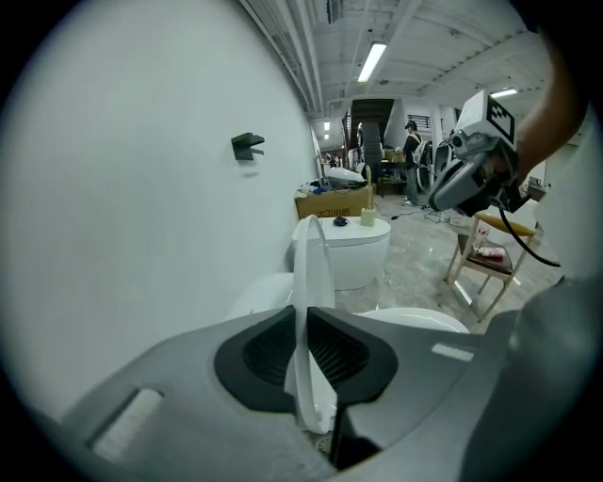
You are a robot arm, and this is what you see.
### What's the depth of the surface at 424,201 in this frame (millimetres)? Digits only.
2660

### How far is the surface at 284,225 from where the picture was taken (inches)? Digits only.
45.0

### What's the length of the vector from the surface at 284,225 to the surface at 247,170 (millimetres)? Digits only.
551

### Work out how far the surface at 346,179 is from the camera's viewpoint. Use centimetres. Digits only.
148.1

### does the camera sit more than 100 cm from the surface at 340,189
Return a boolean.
True

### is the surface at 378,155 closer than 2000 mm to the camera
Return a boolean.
False

